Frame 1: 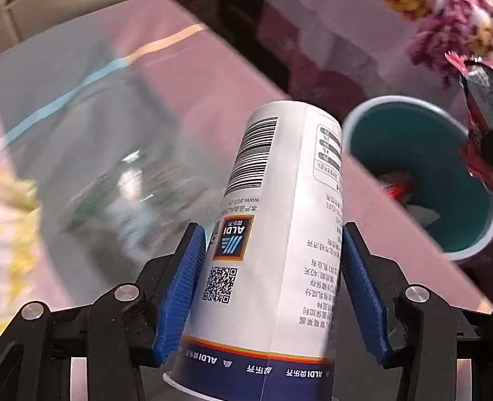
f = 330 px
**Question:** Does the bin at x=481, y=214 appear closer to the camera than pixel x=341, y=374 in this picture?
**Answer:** no

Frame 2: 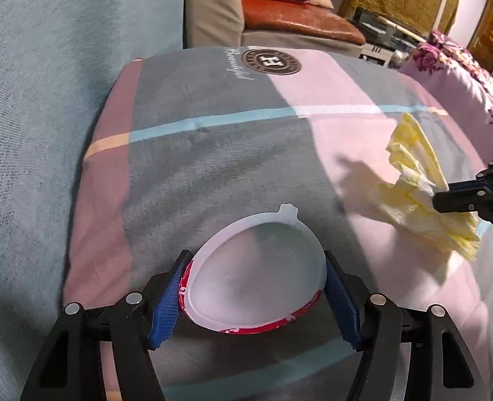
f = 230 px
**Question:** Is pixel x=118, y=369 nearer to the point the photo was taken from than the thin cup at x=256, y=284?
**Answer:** yes

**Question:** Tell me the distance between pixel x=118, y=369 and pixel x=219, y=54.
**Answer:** about 0.334 metres

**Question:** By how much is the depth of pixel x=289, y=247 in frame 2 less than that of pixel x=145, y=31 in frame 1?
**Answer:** 0.226 metres

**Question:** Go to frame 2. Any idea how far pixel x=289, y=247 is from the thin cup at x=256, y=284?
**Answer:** about 0.025 metres

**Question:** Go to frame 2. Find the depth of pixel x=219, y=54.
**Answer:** about 0.264 metres

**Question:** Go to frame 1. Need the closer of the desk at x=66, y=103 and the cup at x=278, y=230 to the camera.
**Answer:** the cup

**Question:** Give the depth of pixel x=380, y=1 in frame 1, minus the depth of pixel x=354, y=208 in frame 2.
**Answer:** 0.262 metres

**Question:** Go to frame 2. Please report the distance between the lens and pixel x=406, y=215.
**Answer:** about 0.149 metres

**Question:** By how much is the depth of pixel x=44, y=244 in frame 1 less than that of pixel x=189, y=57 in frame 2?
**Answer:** 0.037 metres

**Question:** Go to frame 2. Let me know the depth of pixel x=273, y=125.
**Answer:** about 0.195 metres

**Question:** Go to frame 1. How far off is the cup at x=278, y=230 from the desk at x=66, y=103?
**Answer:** about 0.281 metres

